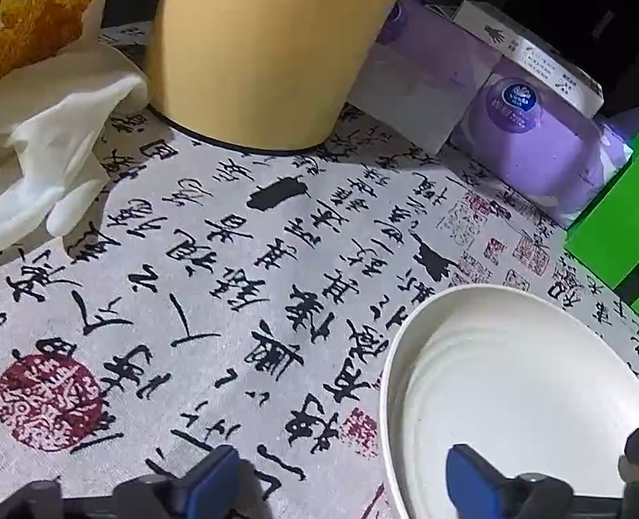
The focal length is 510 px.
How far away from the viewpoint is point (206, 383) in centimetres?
19.1

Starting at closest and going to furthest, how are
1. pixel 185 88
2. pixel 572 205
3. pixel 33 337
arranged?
pixel 33 337, pixel 185 88, pixel 572 205

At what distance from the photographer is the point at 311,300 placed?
0.798ft

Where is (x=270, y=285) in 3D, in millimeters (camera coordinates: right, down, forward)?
(-23, 12, 239)

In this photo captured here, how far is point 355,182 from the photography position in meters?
0.337

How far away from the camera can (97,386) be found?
171 mm

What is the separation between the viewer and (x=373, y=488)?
0.184m

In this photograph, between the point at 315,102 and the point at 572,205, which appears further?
the point at 572,205

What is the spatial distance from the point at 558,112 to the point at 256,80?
10.17 inches

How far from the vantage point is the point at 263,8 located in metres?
0.256

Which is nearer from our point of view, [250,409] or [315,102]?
[250,409]

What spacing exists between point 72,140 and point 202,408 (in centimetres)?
14.2

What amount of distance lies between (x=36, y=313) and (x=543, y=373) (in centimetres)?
26.1

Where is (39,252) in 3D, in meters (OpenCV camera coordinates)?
(-0.126, -0.007, 0.203)

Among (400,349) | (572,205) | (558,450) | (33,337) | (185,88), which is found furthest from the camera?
(572,205)

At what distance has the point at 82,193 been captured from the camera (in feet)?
0.727

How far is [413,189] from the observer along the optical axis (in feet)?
1.193

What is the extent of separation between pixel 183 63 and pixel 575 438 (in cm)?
31.4

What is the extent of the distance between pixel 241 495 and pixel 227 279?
0.104 m

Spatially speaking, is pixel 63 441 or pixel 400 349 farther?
pixel 400 349

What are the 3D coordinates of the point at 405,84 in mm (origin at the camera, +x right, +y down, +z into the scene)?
(69, -148, 401)

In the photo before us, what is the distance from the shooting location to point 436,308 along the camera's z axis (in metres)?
0.238
